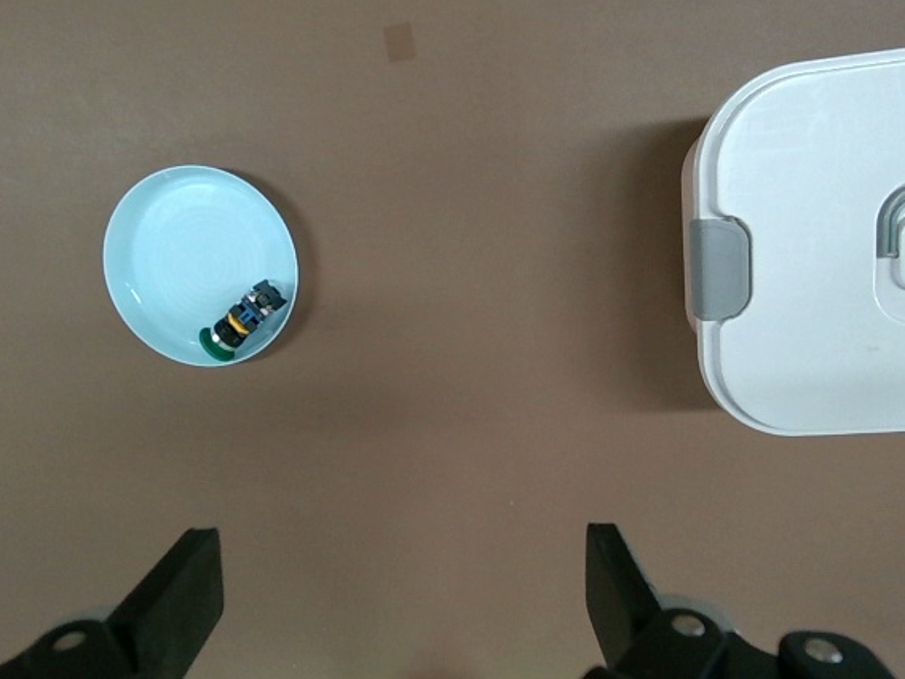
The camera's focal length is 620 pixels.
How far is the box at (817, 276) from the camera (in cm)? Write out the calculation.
Actual span ≈ 23.5 cm
Edge pixels: (817, 61), (817, 435)
Apparent span = 435 - 61 = 374 px
Depth = focal length · actual span / apparent span = 620 · 23.5 / 374 = 39.0 cm
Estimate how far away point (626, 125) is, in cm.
52.2
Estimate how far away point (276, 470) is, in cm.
61.5
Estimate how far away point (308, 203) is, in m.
0.559
